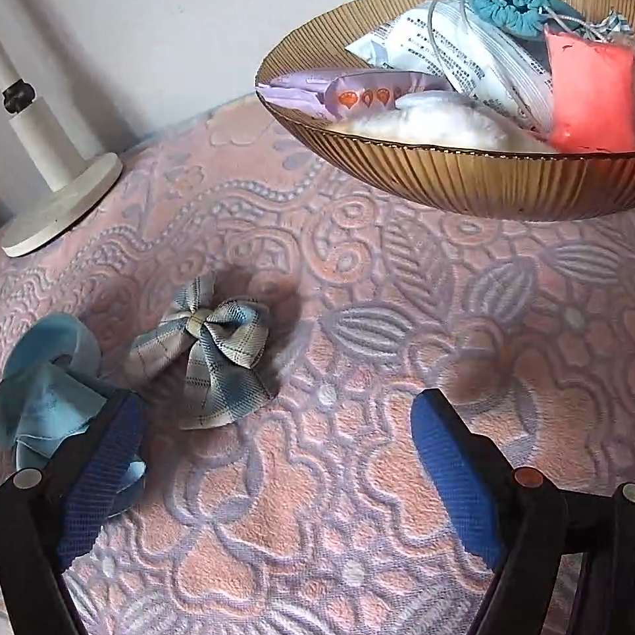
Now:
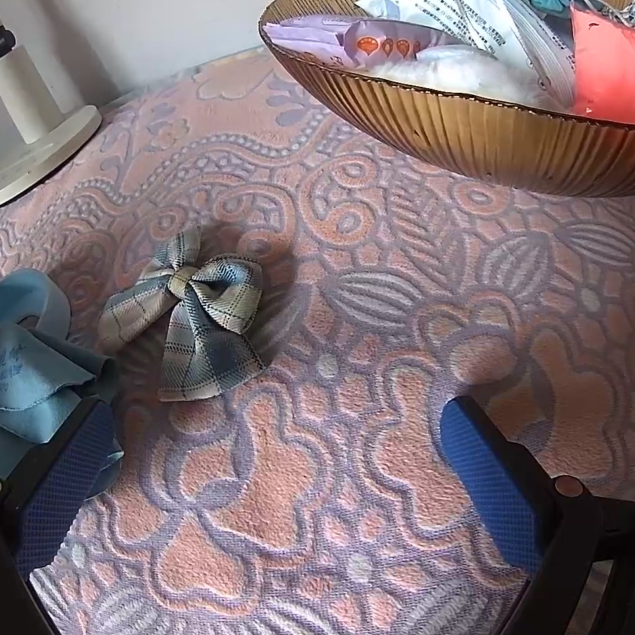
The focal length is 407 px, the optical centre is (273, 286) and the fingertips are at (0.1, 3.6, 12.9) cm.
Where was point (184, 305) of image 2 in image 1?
[200, 343]
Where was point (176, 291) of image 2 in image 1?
[193, 332]
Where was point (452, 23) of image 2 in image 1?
[436, 59]
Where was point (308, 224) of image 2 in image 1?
[311, 265]
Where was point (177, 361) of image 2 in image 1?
[195, 394]
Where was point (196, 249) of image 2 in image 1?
[210, 292]
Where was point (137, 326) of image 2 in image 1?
[160, 363]
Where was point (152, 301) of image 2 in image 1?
[173, 341]
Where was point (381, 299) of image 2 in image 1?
[375, 332]
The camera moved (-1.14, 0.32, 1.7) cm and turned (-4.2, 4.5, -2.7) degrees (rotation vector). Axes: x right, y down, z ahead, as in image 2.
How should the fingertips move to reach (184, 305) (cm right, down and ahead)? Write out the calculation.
Match in image 1: (200, 343)
Lens distortion: small
Without the rotation = (200, 343) rotated by (4.2, -4.5, 2.7) degrees = (165, 309)
Shift in x = 165 − 184 = -19 px
Pixels from centre = 165 − 273 = -108 px
Depth = (focal length × move right − pixels from centre × move ahead) / shift = (407 × (-1.14) − (-108) × 1.7) / (-19) = (-463.98 − (-183.6)) / (-19) = -280.38 / (-19) = 14.8 cm
Right of the camera = (x − centre x) × depth / focal length = (184 − 273) × 14.8 / 407 = -3.2 cm
Down from the camera = (y − centre y) × depth / focal length = (305 − 286) × 14.8 / 407 = 0.7 cm
From the fingertips = (right, down, depth) − fingertips = (-3.2, 0.7, 14.8) − (0.1, 3.6, 12.9) = (-3.3, -2.9, 1.9) cm
If I closed now, would that point be between the fingertips? no
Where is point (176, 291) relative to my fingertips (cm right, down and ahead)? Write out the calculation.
Match in image 1: (193, 332)
Lens distortion: small
Without the rotation = (193, 332) rotated by (4.2, -4.5, 2.7) degrees = (158, 298)
Shift in x = 158 − 176 = -18 px
Pixels from centre = 158 − 273 = -115 px
Depth = (focal length × move right − pixels from centre × move ahead) / shift = (407 × (-1.14) − (-115) × 1.7) / (-18) = (-463.98 − (-195.5)) / (-18) = -268.48 / (-18) = 14.9 cm
Right of the camera = (x − centre x) × depth / focal length = (176 − 273) × 14.9 / 407 = -3.6 cm
Down from the camera = (y − centre y) × depth / focal length = (291 − 286) × 14.9 / 407 = 0.2 cm
From the fingertips = (right, down, depth) − fingertips = (-3.6, 0.2, 14.9) − (0.1, 3.6, 12.9) = (-3.7, -3.4, 2.0) cm
If I closed now, would that point be between the fingertips? no
